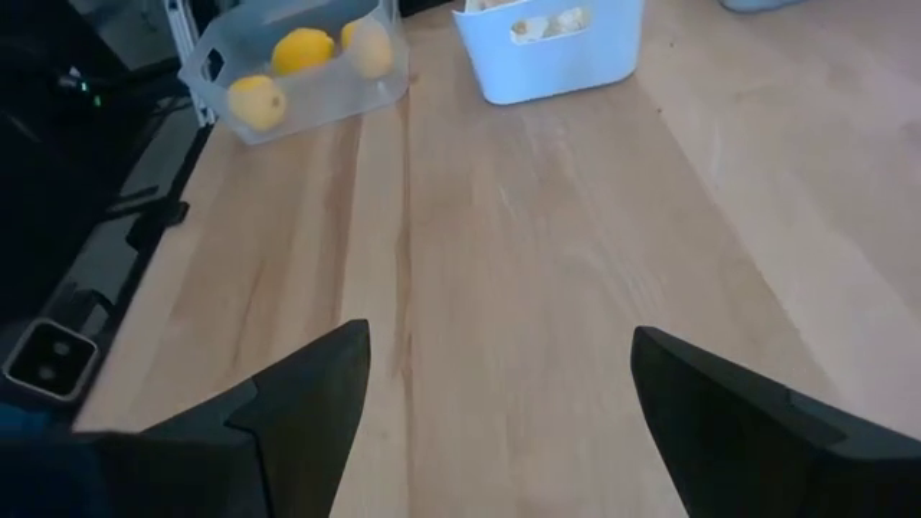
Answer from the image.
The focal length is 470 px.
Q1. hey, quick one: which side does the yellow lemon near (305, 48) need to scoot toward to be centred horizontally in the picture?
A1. right

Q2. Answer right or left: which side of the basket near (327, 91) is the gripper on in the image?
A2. right

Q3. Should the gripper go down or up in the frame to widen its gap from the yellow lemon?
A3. down

